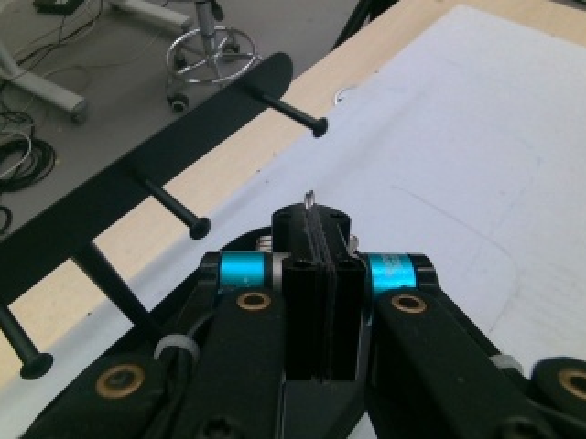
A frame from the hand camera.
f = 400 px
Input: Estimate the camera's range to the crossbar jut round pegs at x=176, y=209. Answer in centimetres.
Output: About 14.2 centimetres.
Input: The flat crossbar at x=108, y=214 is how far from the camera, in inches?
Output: About 6.1 inches.
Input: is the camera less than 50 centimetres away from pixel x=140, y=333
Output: Yes.
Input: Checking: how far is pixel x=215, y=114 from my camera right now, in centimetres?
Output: About 17.1 centimetres.
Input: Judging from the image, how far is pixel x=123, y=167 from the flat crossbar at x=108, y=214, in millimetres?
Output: About 21 millimetres.
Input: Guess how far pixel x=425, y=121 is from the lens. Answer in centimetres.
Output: About 43.2 centimetres.
